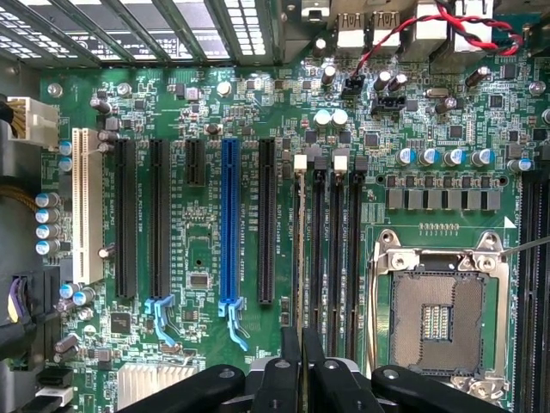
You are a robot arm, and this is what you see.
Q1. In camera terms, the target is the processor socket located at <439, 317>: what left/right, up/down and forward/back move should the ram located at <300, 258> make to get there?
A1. right 8 centimeters, down 3 centimeters and back 0 centimeters

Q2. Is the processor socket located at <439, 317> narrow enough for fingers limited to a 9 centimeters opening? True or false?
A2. true

